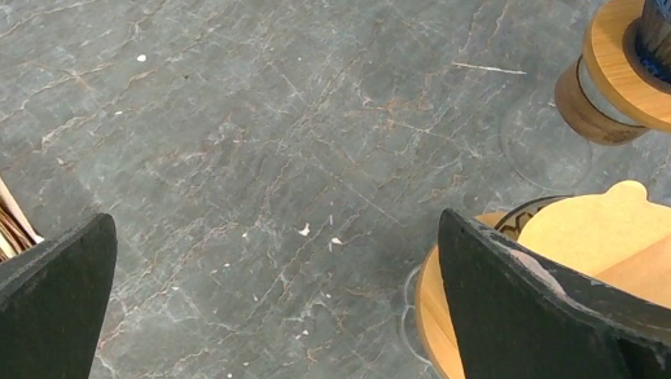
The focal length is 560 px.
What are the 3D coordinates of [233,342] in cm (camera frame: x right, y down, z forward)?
(-7.3, 10.8, 39.7)

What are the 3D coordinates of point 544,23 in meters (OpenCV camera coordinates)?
(0.199, -0.159, 0.547)

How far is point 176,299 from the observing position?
400 millimetres

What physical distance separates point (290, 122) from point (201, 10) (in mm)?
135

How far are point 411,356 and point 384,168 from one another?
0.146m

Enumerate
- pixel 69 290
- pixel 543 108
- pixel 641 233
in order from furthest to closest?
1. pixel 543 108
2. pixel 641 233
3. pixel 69 290

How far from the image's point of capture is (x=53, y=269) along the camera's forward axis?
104 mm

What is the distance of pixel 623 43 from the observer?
361 mm

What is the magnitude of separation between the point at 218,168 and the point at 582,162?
30.9 centimetres

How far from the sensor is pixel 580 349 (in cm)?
8.3

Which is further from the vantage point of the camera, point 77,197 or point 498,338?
point 77,197

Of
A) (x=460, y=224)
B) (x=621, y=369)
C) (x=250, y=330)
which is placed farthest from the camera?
(x=250, y=330)

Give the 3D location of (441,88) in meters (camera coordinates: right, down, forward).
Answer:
(0.092, -0.090, 0.501)

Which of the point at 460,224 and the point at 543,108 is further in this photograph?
the point at 543,108

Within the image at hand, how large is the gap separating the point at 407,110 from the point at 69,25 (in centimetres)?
30.3

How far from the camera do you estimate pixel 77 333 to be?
11.7 cm

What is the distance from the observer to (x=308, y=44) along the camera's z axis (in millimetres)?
494

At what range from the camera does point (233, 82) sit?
1.536 feet

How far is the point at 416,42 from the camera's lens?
0.514 metres

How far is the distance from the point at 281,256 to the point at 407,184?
119mm

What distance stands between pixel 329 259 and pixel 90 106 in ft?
0.752

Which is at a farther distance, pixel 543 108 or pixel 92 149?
pixel 543 108

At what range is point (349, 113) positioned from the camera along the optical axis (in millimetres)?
477
